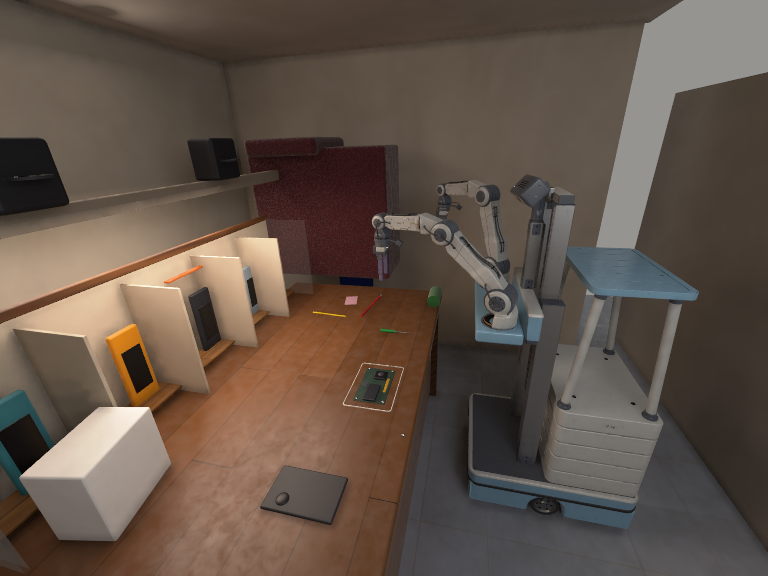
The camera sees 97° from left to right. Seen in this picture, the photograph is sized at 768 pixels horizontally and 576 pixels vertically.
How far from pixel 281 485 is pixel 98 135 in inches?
73.37

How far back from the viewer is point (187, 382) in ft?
4.29

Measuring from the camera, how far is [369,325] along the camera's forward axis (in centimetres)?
175.6

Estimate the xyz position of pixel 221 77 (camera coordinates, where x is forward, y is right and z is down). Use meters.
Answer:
(2.456, -1.172, -1.518)

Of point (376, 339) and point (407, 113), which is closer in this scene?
point (376, 339)

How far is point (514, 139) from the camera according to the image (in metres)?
2.21

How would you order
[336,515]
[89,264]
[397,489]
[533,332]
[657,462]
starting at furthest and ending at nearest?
[657,462] → [89,264] → [533,332] → [397,489] → [336,515]

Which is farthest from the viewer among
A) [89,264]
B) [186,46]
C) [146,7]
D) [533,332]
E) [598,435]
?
[186,46]

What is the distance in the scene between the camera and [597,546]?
145.2cm

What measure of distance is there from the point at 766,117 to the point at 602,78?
78.0 cm

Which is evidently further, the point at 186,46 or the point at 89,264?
the point at 186,46

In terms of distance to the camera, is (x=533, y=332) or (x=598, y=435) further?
(x=598, y=435)

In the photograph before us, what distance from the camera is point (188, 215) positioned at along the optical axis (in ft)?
7.36

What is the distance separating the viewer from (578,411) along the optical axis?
1.34 m

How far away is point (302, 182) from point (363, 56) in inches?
37.11

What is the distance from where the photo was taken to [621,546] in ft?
4.75

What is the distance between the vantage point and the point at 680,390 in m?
2.02

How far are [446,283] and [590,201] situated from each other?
44.00 inches

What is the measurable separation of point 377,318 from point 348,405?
0.66m

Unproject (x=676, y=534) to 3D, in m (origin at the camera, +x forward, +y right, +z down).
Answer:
(1.485, 1.276, 1.075)

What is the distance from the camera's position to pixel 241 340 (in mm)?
1607

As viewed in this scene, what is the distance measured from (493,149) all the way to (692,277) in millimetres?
1399

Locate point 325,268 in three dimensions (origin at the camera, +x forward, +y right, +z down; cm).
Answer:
(231.7, -39.8, -13.3)
